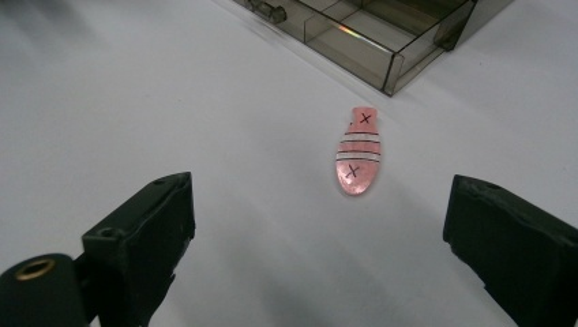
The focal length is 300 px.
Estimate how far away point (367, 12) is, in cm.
24.1
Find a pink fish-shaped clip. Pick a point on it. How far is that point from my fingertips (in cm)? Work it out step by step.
Where the fingertips would meet: at (311, 186), depth ~ 11.2 cm
Pink fish-shaped clip: at (357, 157), depth ~ 15.9 cm
Ahead = object depth - fingertip depth = 15.9 - 11.2 = 4.7 cm
Right of the fingertips ~ 2.9 cm
Down from the fingertips ~ -1.2 cm
Straight-line distance = sqrt(ahead**2 + right**2 + down**2) = sqrt(4.7**2 + 2.9**2 + (-1.2)**2) = 5.7 cm
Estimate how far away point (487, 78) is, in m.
0.20
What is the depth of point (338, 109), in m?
0.18
